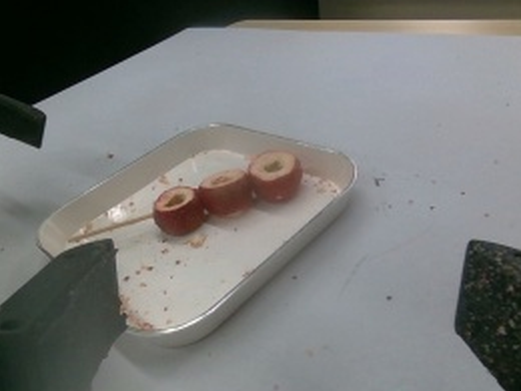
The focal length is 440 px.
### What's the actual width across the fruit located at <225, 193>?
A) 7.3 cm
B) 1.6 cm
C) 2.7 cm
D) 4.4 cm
C) 2.7 cm

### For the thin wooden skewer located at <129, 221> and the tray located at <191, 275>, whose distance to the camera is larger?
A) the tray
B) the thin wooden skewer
B) the thin wooden skewer

